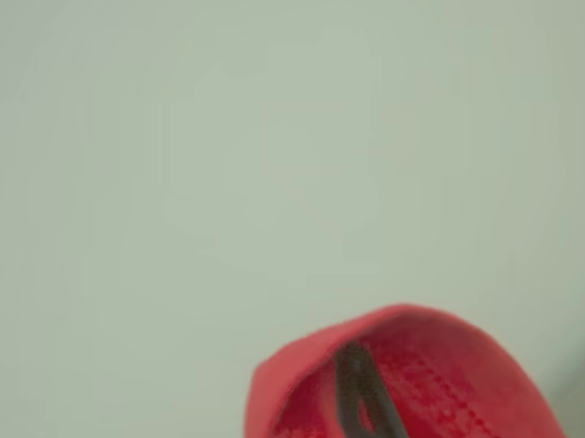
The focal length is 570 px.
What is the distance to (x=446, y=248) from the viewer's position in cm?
63.6

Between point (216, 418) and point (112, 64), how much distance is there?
288 millimetres

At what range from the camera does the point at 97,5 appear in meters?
0.42

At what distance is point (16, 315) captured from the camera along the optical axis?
387 mm

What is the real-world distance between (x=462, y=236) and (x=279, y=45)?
0.31m

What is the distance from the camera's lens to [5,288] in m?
0.38

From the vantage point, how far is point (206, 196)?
46.7 centimetres

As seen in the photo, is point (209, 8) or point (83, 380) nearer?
point (83, 380)

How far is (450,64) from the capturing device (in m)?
0.63

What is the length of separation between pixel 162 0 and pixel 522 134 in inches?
18.63

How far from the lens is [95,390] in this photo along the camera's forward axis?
1.368 ft

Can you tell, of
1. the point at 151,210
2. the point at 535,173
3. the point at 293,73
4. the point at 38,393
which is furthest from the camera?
the point at 535,173

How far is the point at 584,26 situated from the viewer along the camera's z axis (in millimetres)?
787

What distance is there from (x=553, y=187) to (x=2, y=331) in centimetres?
67.0

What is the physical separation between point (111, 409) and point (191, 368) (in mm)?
68

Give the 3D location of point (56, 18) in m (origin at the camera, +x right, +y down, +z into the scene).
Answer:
(-0.155, -0.132, 0.403)

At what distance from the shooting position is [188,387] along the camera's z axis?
45.9 centimetres

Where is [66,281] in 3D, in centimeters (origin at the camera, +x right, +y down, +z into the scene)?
(-15.6, 4.5, 40.6)

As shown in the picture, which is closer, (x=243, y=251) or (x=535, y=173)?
(x=243, y=251)

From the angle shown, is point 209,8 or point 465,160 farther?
point 465,160

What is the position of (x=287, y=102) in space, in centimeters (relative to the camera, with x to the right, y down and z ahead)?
(-0.3, -9.9, 50.9)

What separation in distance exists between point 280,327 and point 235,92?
0.20 m

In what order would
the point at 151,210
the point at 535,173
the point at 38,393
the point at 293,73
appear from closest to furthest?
1. the point at 38,393
2. the point at 151,210
3. the point at 293,73
4. the point at 535,173
